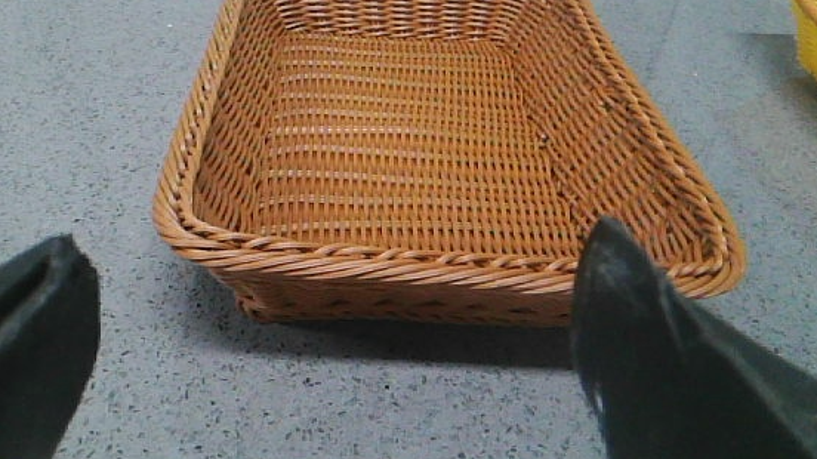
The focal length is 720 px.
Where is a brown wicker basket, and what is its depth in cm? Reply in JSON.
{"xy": [410, 131], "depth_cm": 44.6}
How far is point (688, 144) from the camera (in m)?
0.485
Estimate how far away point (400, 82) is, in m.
0.497
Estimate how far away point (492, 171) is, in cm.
42.1
